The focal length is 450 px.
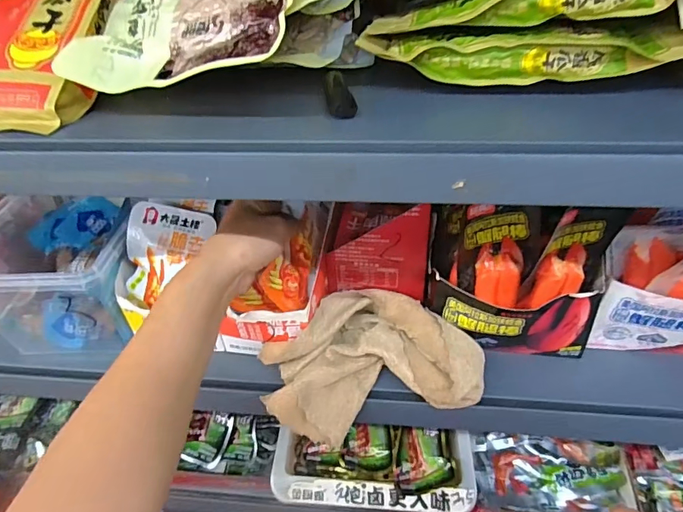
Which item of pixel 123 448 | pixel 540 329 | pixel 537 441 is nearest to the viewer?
pixel 123 448

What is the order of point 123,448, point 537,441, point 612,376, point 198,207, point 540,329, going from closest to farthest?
point 123,448 → point 540,329 → point 198,207 → point 612,376 → point 537,441

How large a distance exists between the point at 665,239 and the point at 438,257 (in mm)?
180

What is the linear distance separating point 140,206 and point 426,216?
0.897 ft

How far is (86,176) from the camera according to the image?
284mm

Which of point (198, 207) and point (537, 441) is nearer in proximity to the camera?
point (198, 207)

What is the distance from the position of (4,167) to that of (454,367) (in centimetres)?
37.3

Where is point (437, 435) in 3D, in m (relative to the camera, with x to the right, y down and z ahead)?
(0.123, 0.232, 0.575)

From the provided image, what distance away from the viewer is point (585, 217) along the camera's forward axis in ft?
1.045

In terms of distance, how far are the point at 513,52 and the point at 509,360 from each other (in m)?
0.364

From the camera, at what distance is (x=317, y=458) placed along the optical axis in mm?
577

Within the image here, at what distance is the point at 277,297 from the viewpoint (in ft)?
1.315

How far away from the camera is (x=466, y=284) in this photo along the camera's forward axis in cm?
39.2

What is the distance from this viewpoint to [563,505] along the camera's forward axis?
1.744 feet

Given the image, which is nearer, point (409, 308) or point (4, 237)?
point (409, 308)

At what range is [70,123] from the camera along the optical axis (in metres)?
0.309

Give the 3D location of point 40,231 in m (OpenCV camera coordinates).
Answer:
(-0.346, -0.028, 0.513)

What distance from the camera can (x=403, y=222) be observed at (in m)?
0.402

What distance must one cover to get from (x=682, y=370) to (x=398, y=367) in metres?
0.294

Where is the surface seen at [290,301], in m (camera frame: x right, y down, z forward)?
(-0.047, 0.042, 0.413)

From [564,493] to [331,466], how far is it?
11.03 inches

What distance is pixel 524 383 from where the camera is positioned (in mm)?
527

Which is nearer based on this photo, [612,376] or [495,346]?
[495,346]
